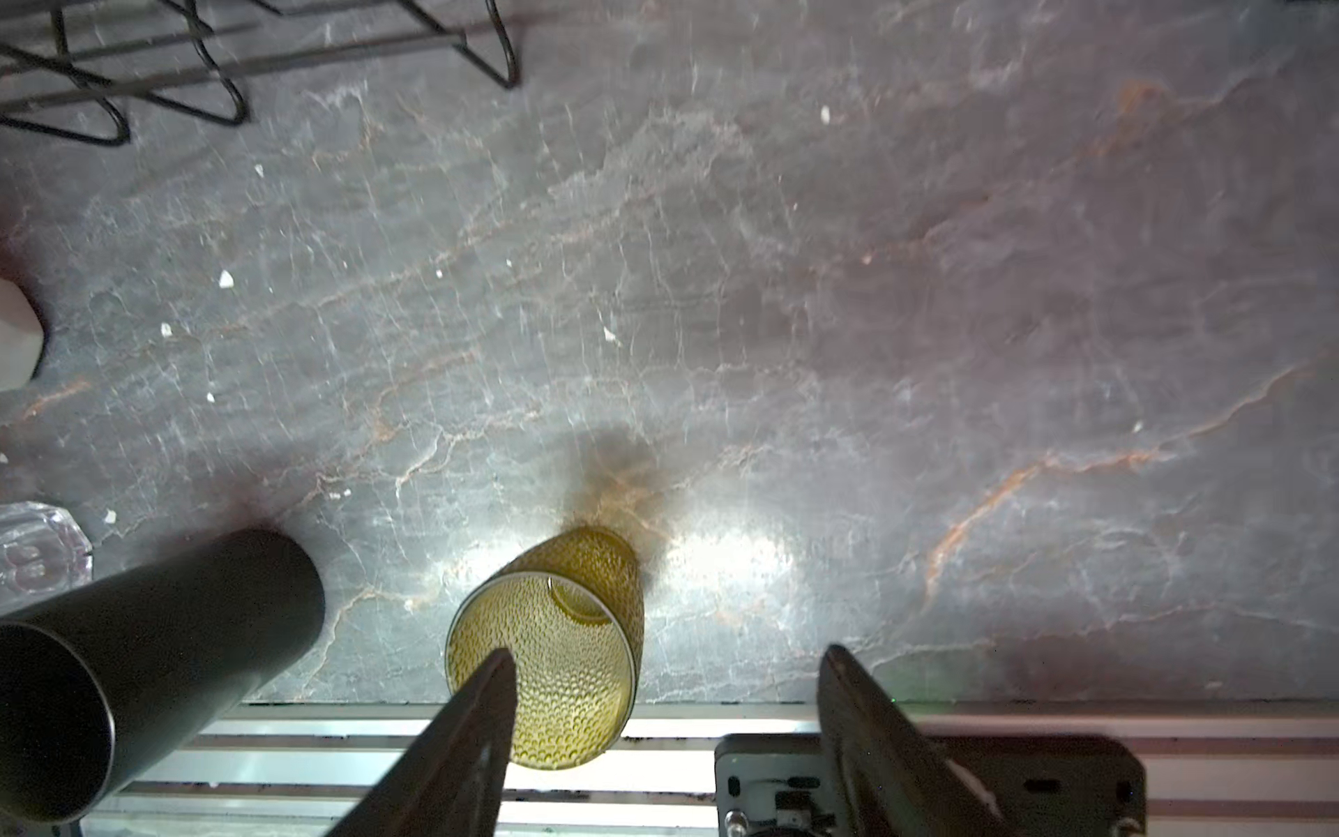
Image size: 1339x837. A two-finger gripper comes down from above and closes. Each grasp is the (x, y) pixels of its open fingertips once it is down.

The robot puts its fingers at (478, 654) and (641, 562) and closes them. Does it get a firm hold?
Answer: Yes

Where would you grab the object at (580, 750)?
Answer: [[479, 564], [656, 684]]

